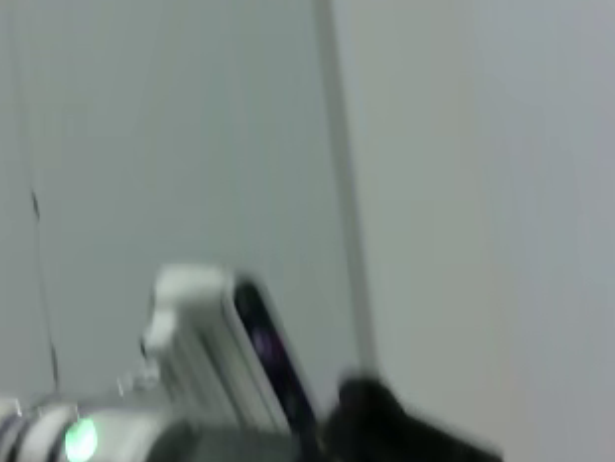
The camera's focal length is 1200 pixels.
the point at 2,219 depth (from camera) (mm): 1115
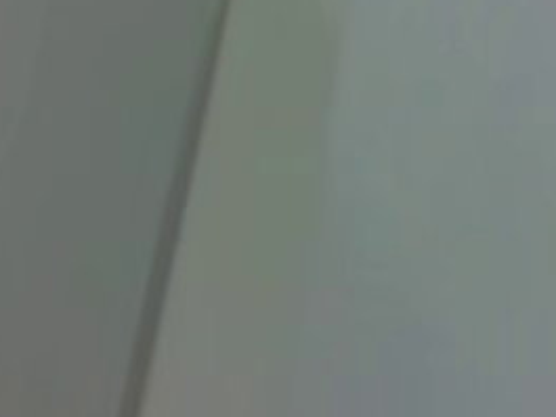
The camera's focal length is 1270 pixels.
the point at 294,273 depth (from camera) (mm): 954
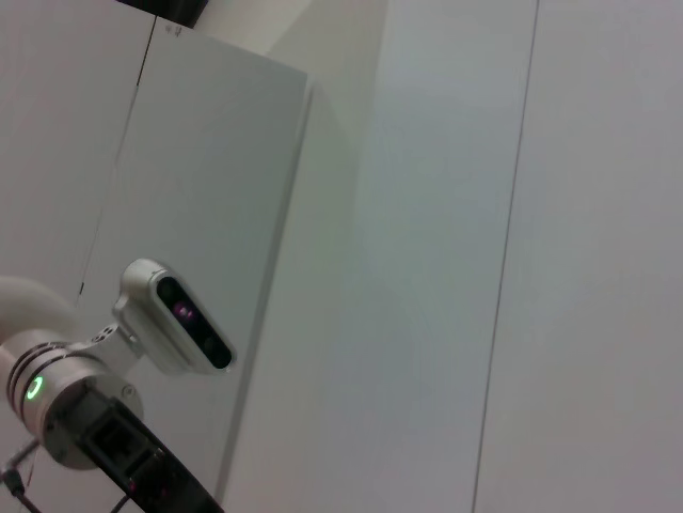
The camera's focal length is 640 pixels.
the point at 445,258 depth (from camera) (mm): 733
